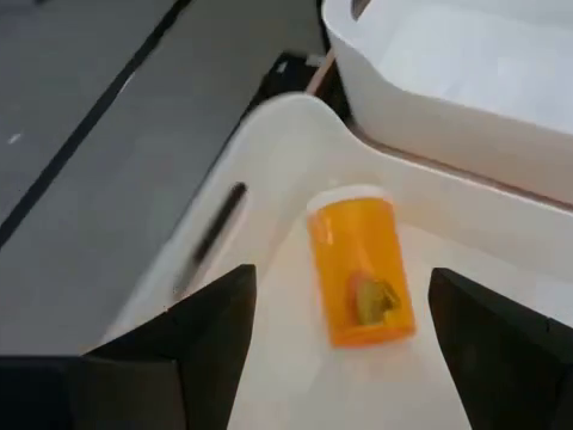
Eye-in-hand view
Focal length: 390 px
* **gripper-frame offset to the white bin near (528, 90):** Right 4.8 inches, up 1.9 inches, forward 5.8 inches.
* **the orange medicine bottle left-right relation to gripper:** Right.
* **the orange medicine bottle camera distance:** 6.8 inches.
